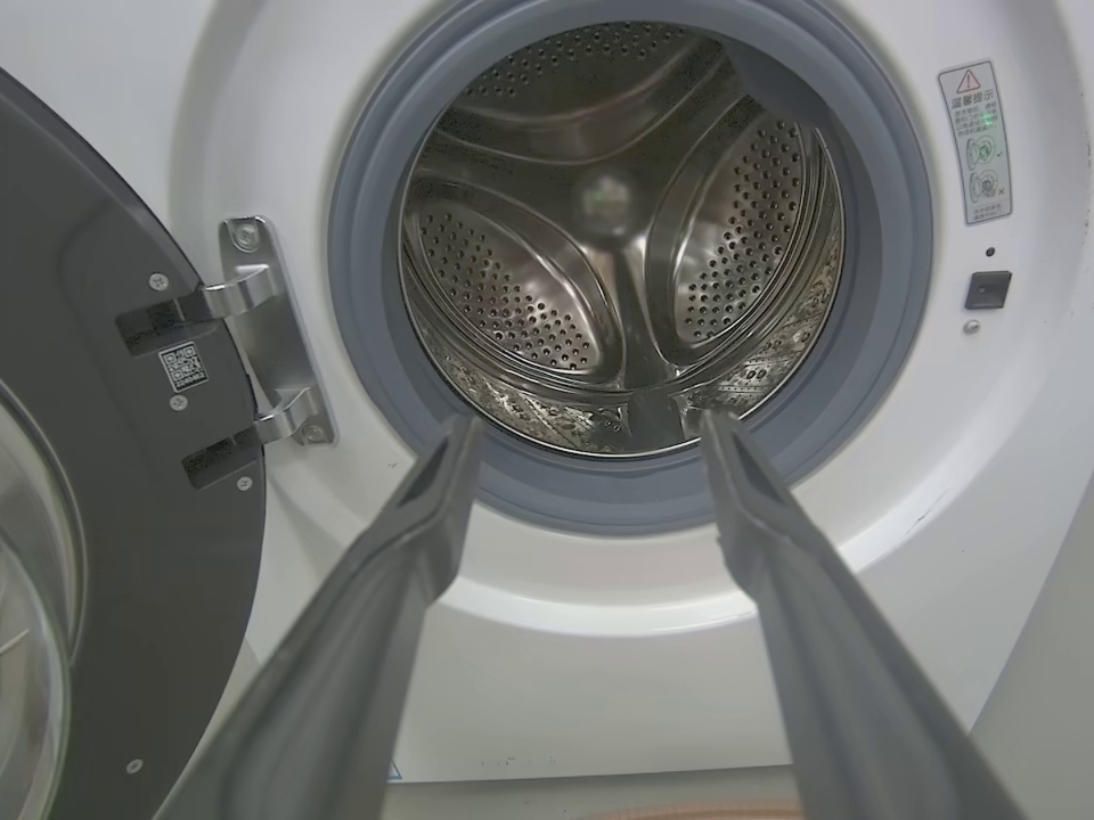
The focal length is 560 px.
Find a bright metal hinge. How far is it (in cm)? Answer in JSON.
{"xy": [248, 300], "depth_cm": 29.5}
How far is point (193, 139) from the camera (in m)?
0.27
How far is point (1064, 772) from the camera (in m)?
0.52
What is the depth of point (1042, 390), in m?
0.33
